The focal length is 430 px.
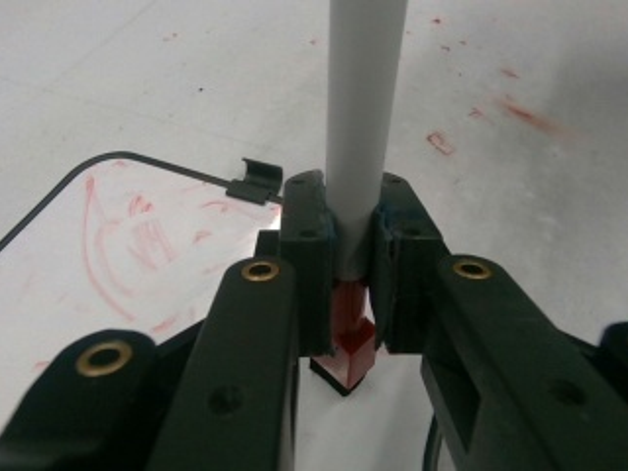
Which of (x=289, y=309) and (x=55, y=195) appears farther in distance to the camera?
(x=55, y=195)

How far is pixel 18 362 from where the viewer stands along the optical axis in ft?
0.434

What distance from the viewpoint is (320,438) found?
0.156m

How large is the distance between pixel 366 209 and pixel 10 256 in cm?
14.3

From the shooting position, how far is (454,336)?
7.2 cm

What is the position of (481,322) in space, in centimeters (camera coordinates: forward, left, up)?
(6.7, -2.7, -1.4)

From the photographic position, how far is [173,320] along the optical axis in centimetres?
16.8

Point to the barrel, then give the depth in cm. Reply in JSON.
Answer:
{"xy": [366, 126], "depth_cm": 8.8}

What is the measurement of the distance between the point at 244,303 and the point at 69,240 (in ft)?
0.472

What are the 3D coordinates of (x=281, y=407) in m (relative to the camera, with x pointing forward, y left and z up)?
(0.052, 0.004, -0.021)

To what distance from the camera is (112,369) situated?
0.200ft

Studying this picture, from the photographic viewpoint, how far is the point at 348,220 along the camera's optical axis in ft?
0.326

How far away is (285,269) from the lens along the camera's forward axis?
7.8 cm

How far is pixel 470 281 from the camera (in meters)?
0.076

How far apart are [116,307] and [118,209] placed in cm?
6.3

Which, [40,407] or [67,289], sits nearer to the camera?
[40,407]
